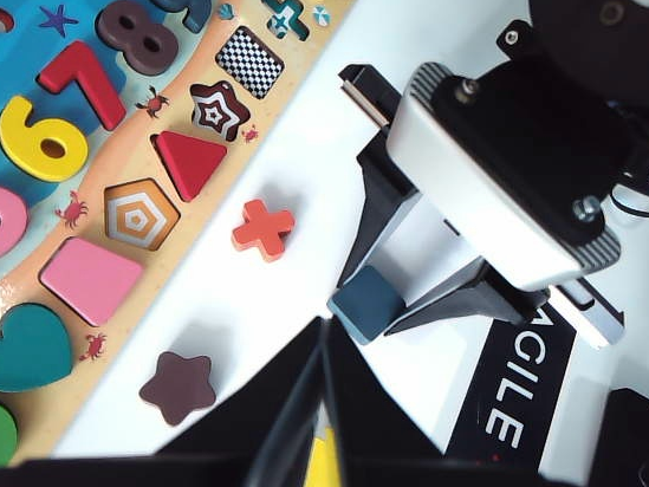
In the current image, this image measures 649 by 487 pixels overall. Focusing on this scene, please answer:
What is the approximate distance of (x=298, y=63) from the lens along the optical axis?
0.381 m

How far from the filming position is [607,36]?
12.6 cm

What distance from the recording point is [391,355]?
1.174 ft

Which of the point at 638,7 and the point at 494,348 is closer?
the point at 638,7

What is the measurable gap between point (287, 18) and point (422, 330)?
24.0 cm

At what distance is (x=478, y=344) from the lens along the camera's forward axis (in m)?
0.397

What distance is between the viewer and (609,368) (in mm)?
434

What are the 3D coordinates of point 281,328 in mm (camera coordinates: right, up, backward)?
(-26, -51, -324)

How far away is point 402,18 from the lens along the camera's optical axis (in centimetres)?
43.5

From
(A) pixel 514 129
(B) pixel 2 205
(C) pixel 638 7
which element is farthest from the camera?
(B) pixel 2 205

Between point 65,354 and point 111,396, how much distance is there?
0.108 feet

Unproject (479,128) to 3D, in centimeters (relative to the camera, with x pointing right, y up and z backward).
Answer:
(4.2, 3.2, -14.5)

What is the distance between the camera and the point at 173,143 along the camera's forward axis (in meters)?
0.318

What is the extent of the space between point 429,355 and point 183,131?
0.217m

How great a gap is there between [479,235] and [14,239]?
0.224 metres

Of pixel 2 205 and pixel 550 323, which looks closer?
pixel 2 205

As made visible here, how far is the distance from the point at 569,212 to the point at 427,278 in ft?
0.756

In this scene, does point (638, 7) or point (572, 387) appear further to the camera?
point (572, 387)

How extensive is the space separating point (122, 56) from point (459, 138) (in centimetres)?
24.4

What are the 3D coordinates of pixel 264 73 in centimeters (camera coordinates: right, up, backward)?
(-4.0, 11.4, -36.5)

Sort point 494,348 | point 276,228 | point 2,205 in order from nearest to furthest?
point 2,205, point 276,228, point 494,348

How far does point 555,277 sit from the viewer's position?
0.468ft

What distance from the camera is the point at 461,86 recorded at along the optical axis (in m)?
0.151
